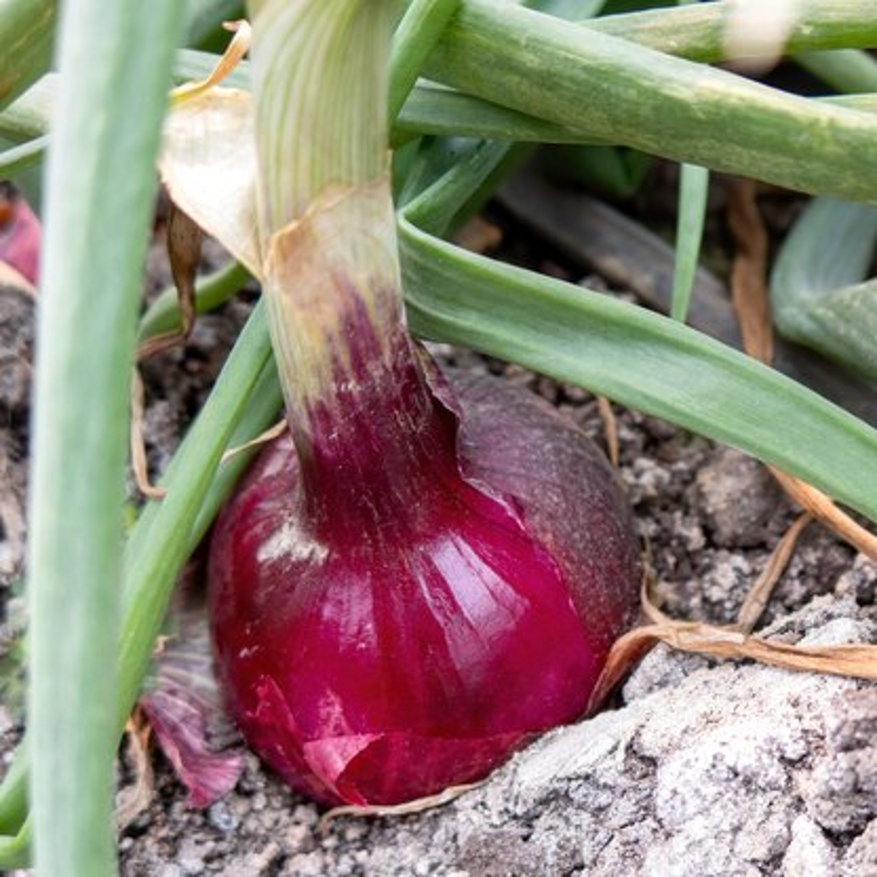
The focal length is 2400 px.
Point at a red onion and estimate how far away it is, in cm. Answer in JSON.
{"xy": [420, 595], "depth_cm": 41.1}
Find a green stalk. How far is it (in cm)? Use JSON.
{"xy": [698, 397], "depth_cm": 41.2}
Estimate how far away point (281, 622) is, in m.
0.418
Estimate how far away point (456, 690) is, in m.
0.416
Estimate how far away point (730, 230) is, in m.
0.559
